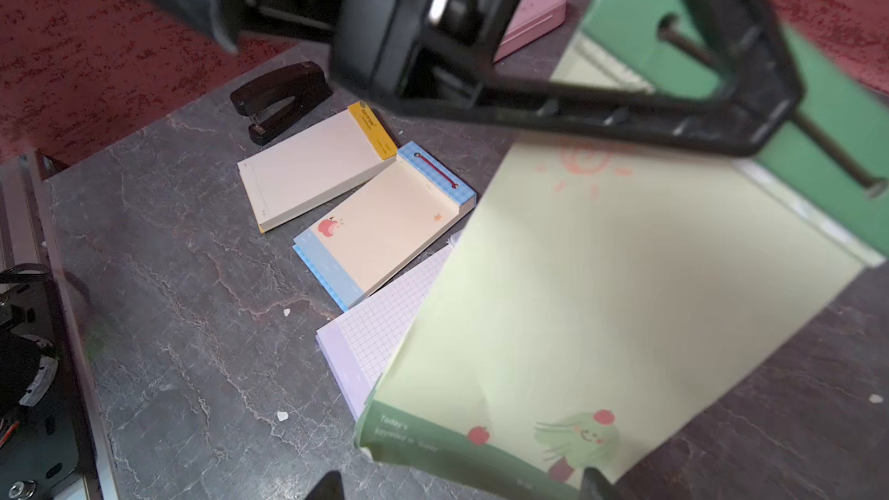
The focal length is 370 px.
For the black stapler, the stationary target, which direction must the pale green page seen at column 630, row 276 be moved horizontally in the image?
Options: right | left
left
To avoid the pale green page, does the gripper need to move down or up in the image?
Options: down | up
down
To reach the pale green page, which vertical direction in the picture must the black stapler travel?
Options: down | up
down
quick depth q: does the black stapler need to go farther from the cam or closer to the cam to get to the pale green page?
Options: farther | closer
closer
